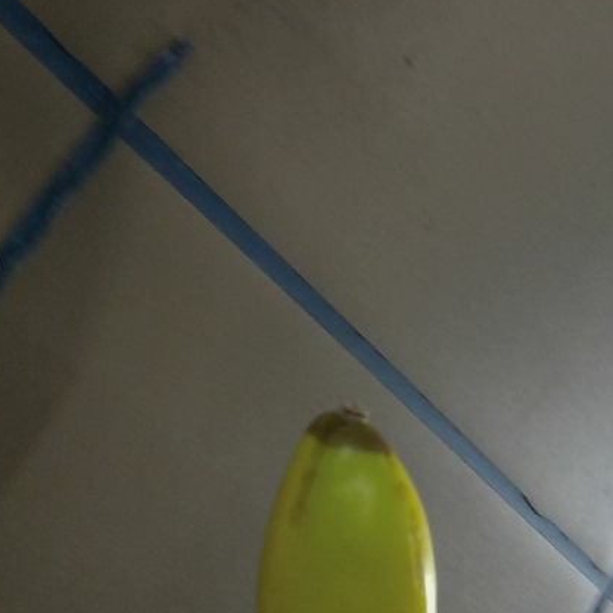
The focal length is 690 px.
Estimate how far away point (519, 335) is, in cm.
32.3
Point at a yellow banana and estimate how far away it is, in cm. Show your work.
Position in the image: (348, 562)
Edges: (268, 524), (426, 524)
Size in pixels = 426 - 268 = 158 px
True size ≈ 3.0 cm
Distance from the camera = focal length · true size / size in pixels = 690 · 3.0 / 158 = 13.1 cm
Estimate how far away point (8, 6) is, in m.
0.217
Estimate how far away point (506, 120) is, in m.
0.307
